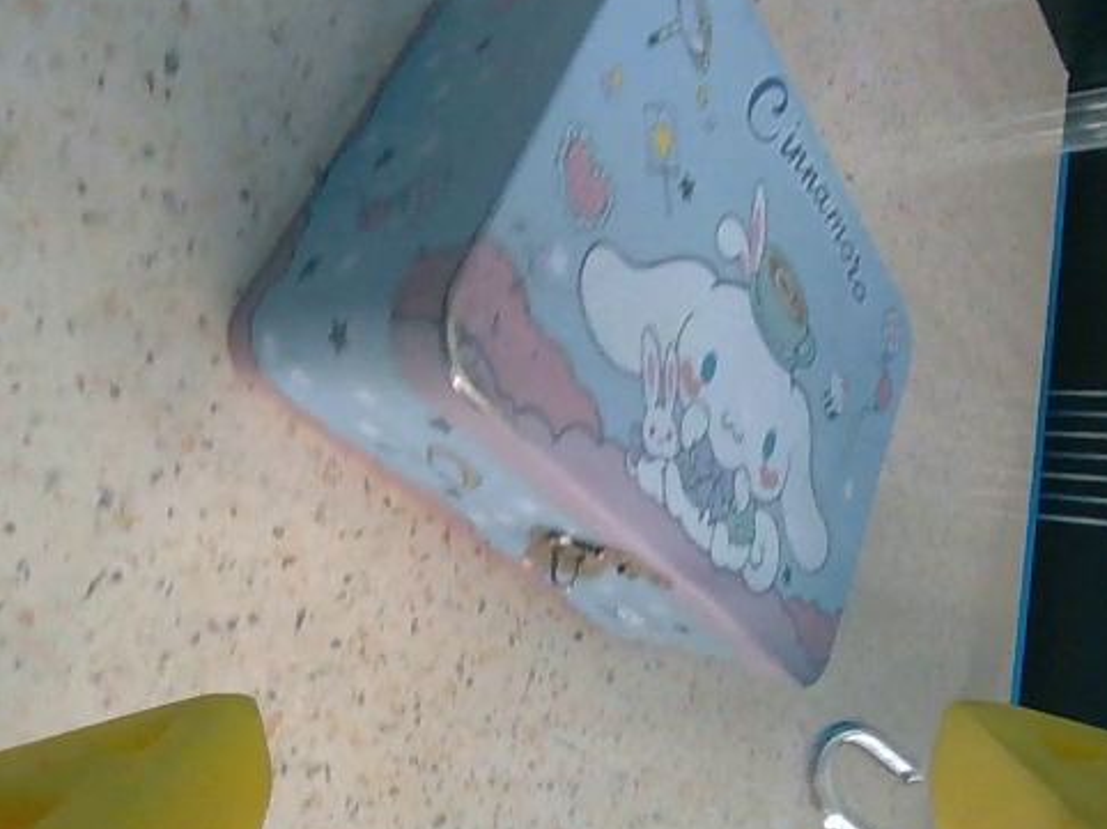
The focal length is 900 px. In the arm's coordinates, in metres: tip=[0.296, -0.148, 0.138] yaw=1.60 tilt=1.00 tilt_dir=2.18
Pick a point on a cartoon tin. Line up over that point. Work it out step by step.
Cartoon tin: at (632, 324)
Spot straight below the gripper: (82, 590)
Gap right in the picture ≈ 0.075 m
Gap up in the picture ≈ 0.053 m
Picture right, in the arm's axes = (cos(yaw), sin(yaw)) = (cos(1.60), sin(1.60)) = (-0.029, 1.000)
Picture up, in the arm's axes = (-sin(yaw), cos(yaw)) = (-1.000, -0.029)
Move = gap right × picture right + gap up × picture up = 0.075 × (-0.029, 1.000) + 0.053 × (-1.000, -0.029) = (-0.055, 0.073) m
Goal = tip + move = (0.296, -0.148) + (-0.055, 0.073) = (0.241, -0.075) m
Distance to move = √((-0.055)² + 0.073²) = 0.091 m
Lined up already (within 0.02 m)? 0.091 ≥ 0.02, so no
